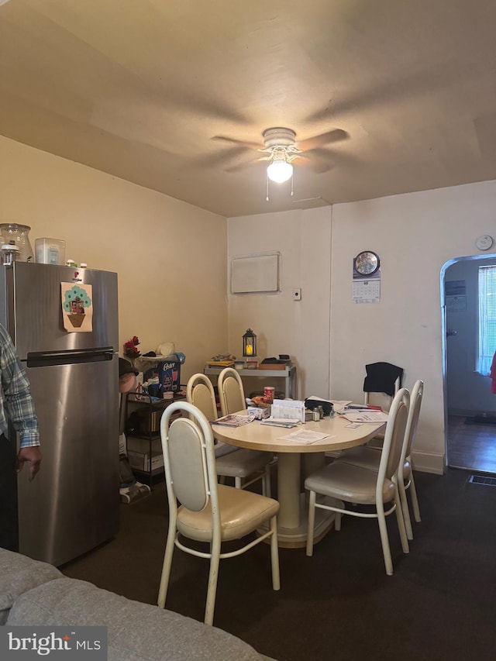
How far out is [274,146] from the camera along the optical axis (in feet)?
9.11

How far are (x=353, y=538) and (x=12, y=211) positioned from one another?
2908mm

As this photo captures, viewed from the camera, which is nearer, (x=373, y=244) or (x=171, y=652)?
(x=171, y=652)

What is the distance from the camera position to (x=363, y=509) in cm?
318

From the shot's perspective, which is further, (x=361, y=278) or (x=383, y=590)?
(x=361, y=278)

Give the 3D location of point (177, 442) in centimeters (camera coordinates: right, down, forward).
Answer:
(-30, 48, 193)

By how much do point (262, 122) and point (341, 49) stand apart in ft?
2.53

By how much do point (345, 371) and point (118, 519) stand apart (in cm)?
249

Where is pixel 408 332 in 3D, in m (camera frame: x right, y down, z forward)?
(1.44, 0.02, 4.07)

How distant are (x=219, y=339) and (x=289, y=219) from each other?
4.78 feet

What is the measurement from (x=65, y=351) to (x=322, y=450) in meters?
1.45

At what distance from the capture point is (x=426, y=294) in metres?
3.98

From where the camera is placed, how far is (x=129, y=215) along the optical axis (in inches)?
146

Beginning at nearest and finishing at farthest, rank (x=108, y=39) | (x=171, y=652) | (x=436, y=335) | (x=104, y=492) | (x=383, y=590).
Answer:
(x=171, y=652)
(x=108, y=39)
(x=383, y=590)
(x=104, y=492)
(x=436, y=335)

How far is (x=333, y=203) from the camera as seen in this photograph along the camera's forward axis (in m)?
4.38

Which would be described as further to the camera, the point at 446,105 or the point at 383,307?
the point at 383,307

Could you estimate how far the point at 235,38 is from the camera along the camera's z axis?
1817 millimetres

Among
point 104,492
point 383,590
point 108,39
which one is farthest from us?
point 104,492

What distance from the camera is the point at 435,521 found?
9.75 feet

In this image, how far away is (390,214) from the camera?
412cm

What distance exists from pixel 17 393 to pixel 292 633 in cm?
152

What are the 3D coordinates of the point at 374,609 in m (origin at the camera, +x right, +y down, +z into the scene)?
(0.57, 1.25, 2.04)

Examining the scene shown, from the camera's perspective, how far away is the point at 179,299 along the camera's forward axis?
4.29 metres
